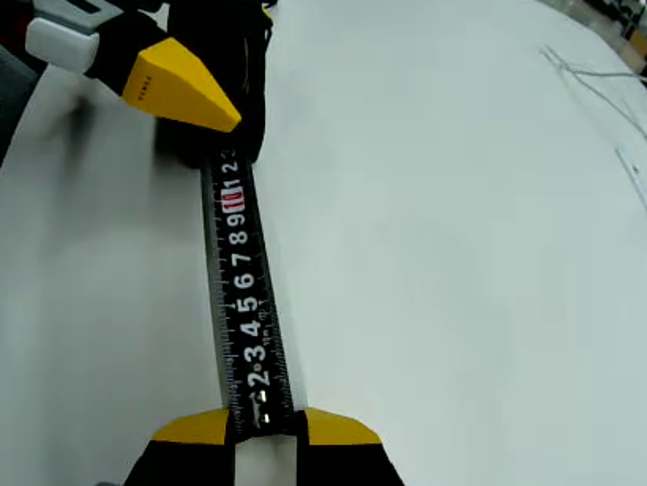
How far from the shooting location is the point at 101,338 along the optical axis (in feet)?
0.40

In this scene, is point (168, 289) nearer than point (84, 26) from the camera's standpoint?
No

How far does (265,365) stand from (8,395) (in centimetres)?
14.0

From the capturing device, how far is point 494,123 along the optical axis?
20.2 cm

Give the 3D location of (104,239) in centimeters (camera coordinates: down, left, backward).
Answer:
(-0.2, 10.9, -14.2)

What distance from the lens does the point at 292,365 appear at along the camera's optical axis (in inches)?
5.16

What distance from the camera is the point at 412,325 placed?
0.14 m

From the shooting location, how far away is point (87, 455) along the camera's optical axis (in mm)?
98

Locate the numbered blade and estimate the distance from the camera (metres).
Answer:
(242, 299), 0.117 metres

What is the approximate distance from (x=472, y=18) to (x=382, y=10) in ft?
0.38

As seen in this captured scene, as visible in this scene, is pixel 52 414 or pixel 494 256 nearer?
pixel 52 414

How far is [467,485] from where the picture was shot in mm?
114

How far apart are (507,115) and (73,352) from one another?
1.001 ft

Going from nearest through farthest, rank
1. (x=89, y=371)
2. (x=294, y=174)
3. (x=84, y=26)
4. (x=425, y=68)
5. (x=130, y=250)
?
(x=84, y=26), (x=89, y=371), (x=130, y=250), (x=294, y=174), (x=425, y=68)

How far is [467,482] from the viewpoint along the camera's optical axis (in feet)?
0.38

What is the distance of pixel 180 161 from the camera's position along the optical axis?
16.8 centimetres

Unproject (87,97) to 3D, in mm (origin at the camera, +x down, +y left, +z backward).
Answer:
(-112, 171, -186)

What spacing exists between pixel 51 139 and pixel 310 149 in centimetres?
18.0
